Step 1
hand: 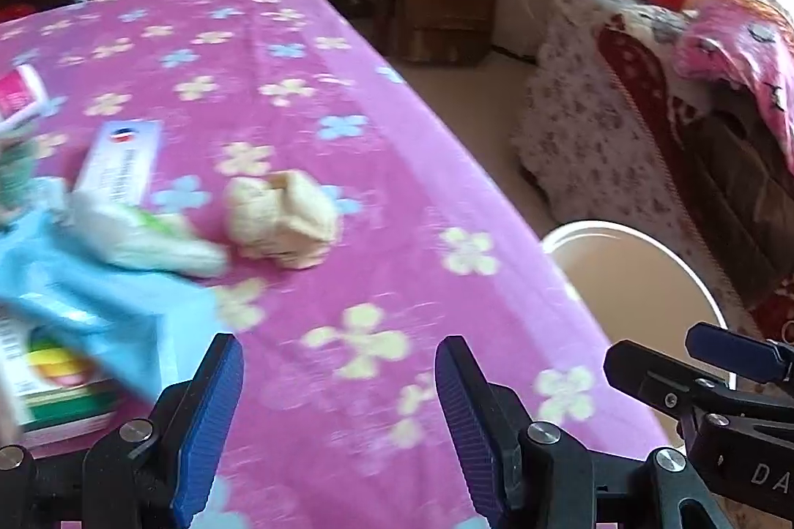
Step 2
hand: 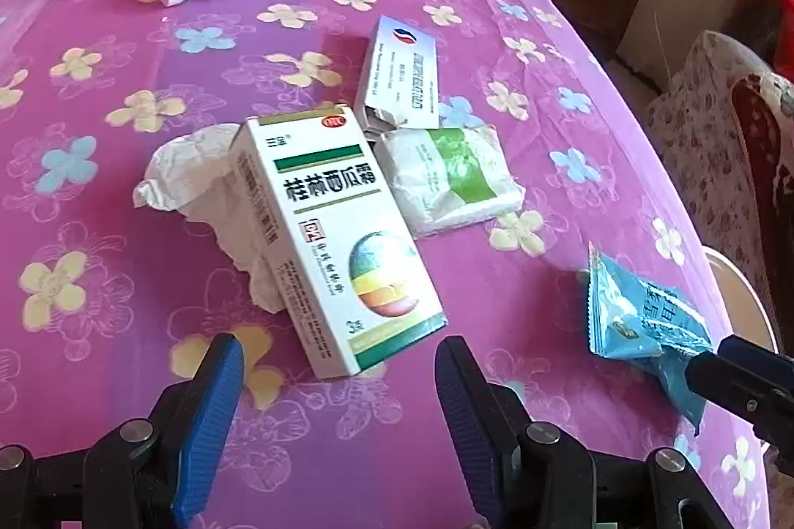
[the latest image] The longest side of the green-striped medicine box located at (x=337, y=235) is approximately 100 millimeters.
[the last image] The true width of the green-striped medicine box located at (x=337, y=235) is 55 millimeters.
